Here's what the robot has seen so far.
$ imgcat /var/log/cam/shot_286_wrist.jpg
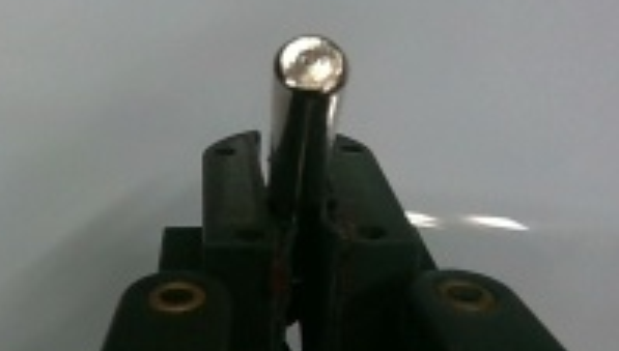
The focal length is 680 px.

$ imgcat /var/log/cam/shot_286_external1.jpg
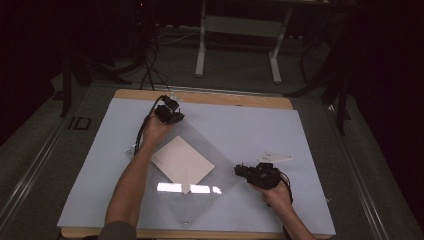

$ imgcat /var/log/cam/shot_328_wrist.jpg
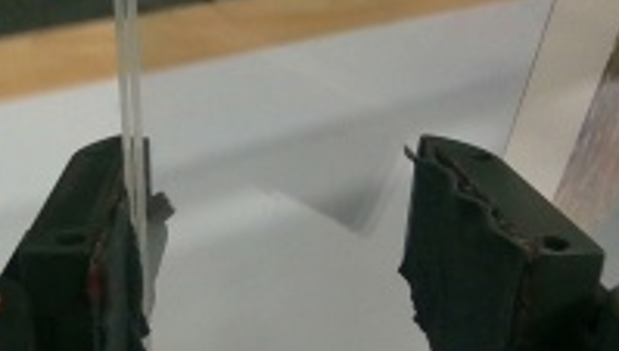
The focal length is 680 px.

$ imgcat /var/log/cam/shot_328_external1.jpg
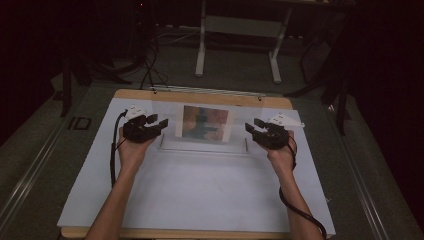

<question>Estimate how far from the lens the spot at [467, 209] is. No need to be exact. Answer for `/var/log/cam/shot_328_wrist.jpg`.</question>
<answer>Around 9 cm.</answer>
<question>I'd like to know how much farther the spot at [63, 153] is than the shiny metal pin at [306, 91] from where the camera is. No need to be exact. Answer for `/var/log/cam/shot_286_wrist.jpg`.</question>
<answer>Around 8 cm.</answer>
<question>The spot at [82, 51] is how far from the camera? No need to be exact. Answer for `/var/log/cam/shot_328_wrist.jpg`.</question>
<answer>Around 38 cm.</answer>
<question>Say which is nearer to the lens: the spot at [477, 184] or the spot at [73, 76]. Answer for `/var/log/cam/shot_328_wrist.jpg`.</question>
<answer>The spot at [477, 184].</answer>
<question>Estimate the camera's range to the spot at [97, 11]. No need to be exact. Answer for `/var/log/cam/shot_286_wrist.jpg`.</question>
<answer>Around 17 cm.</answer>
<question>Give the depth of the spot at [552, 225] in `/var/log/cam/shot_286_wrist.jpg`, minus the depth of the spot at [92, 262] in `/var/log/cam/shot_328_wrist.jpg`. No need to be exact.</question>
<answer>9 cm.</answer>
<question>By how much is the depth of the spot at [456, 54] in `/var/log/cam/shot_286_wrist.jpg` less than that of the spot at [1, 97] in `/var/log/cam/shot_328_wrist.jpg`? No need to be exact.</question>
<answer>16 cm.</answer>
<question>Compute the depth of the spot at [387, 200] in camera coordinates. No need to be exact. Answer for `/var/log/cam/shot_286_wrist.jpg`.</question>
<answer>Around 9 cm.</answer>
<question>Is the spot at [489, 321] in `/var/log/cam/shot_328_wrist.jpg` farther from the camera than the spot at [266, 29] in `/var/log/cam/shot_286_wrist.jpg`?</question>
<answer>No.</answer>
